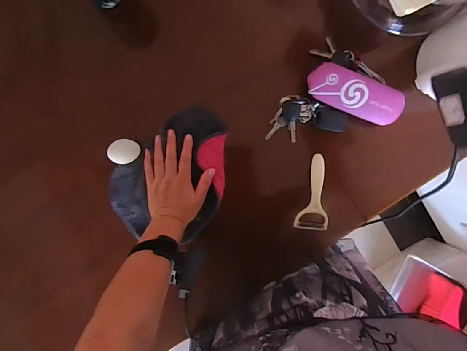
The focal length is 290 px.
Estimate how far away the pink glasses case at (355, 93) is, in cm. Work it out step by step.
Endpoints: (307, 76), (401, 114)
Physical size ≈ 16.8 cm
Size in the image = √((401 − 307)² + (114 − 76)²) = 101 px
Depth = focal length × physical size ÷ size in the image = 290 × 16.8 ÷ 101 = 48.2 cm
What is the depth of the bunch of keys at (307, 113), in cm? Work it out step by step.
Endpoints: (272, 118), (347, 125)
Physical size ≈ 13.2 cm
Size in the image = √((347 − 272)² + (125 − 118)²) = 75 px
Depth = focal length × physical size ÷ size in the image = 290 × 13.2 ÷ 75 = 51.0 cm
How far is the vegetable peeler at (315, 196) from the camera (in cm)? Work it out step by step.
Endpoints: (321, 153), (302, 229)
Physical size ≈ 13.8 cm
Size in the image = √((321 − 302)² + (229 − 153)²) = 78 px
Depth = focal length × physical size ÷ size in the image = 290 × 13.8 ÷ 78 = 51.3 cm
